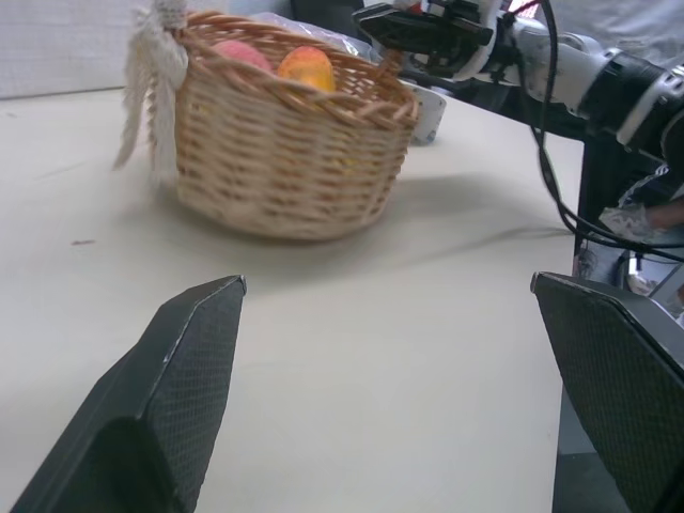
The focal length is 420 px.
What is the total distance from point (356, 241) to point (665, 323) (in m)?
0.259

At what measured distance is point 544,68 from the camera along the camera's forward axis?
370 millimetres

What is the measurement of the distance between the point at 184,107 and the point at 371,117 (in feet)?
0.359

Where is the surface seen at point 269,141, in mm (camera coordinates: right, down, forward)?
(-41, -67, 241)

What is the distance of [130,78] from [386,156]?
0.565 feet

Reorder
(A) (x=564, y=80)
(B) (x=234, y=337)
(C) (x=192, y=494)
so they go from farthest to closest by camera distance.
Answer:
(A) (x=564, y=80)
(B) (x=234, y=337)
(C) (x=192, y=494)

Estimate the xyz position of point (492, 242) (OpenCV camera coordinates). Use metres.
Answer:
(0.131, -0.014, 0.369)

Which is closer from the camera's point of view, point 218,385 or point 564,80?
point 218,385

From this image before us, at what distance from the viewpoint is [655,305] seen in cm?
7.3

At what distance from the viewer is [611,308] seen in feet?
0.242

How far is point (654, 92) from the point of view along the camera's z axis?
13.03 inches

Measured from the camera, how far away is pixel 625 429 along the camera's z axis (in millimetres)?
69

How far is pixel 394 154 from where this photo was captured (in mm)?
280

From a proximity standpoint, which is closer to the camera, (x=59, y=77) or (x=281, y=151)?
(x=281, y=151)

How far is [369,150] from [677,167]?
25.4 cm

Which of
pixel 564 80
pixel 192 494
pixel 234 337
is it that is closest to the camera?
pixel 192 494

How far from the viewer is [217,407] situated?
0.078 m

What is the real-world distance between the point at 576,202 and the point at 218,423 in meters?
0.494

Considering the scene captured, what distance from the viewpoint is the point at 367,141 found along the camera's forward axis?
0.840 ft

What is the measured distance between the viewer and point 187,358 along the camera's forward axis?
67mm

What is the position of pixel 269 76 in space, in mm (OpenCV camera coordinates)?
(-38, -96, 221)

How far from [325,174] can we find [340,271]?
69 millimetres

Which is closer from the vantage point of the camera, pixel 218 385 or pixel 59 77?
pixel 218 385
